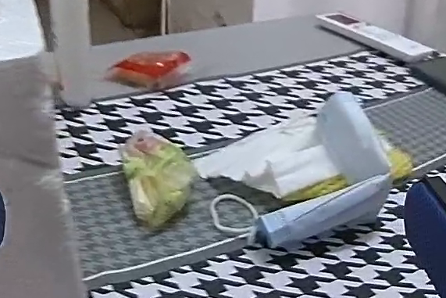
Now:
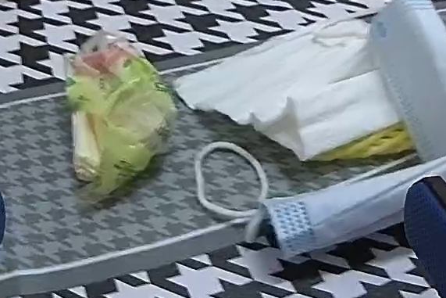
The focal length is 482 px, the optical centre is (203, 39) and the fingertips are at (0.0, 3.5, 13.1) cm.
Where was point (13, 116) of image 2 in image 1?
[82, 188]
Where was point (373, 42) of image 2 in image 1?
[320, 127]
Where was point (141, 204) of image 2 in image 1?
[179, 231]
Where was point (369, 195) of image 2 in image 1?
[320, 204]
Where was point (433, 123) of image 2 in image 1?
[358, 168]
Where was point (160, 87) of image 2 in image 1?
[186, 160]
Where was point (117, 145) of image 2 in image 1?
[165, 192]
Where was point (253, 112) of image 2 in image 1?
[246, 171]
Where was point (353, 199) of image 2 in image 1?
[311, 206]
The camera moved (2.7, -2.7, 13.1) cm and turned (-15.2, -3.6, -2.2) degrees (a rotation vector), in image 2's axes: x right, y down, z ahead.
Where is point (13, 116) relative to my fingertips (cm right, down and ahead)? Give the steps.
Same point in image 1: (82, 188)
Lens distortion: significant, but it mostly cancels in the depth
Without the rotation = (82, 188) rotated by (15.2, 3.6, 2.2) degrees = (115, 51)
Parallax in x = 115 - 13 = 102 px
Pixels from centre = 115 - 203 = -88 px
Depth = (focal length * move right - pixels from centre * move ahead) / parallax = (482 * 2.7 - (-88) * 13.1) / 102 = (1301.4 - (-1152.8)) / 102 = 2454.2 / 102 = 24.1 cm
Right of the camera ~ -10.1 cm
Down from the camera ~ 4.1 cm
From the fingertips = (right, down, depth) - fingertips = (-10.1, 4.1, 24.1) - (0.0, 3.5, 13.1) = (-10.1, 0.6, 11.0) cm
Between the fingers? no
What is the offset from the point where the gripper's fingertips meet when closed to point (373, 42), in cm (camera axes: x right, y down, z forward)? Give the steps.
Same point in image 1: (320, 127)
Lens distortion: too large to triangulate
Depth by eye ~ 22.8 cm
Right of the camera ~ 8.4 cm
Down from the camera ~ 0.1 cm
From the fingertips = (right, down, depth) - fingertips = (8.4, 0.1, 22.8) - (0.0, 3.5, 13.1) = (8.4, -3.4, 9.7) cm
Between the fingers? no
